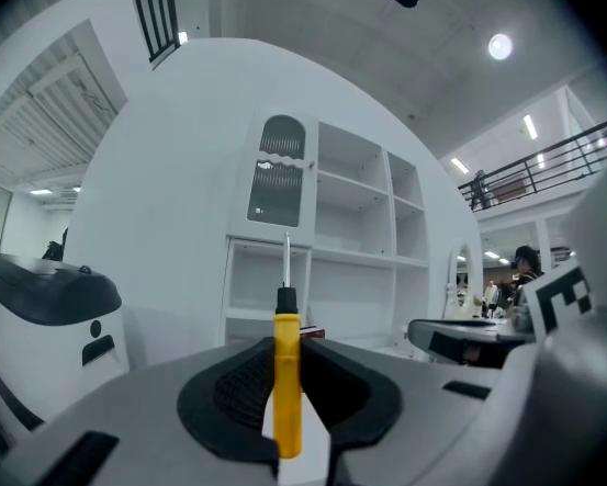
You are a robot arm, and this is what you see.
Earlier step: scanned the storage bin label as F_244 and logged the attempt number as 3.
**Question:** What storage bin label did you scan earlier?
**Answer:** F_244

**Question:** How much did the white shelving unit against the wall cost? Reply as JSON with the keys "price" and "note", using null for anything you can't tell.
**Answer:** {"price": null, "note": "The price can't be told from the photo."}

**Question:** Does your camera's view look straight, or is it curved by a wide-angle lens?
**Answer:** Curved by a wide-angle lens

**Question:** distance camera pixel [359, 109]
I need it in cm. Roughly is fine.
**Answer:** In this image, the depth of pixel [359, 109] is roughly 127 cm.

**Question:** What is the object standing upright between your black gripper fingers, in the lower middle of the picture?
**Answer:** A yellow-handled screwdriver

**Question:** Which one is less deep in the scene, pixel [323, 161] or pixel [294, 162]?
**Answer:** From the camera's viewpoint, the closer of pixel [323, 161] and pixel [294, 162] is pixel [294, 162].

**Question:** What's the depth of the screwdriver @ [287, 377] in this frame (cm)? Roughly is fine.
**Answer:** From where the picture was taken, the screwdriver @ [287, 377] is about 9 cm away.

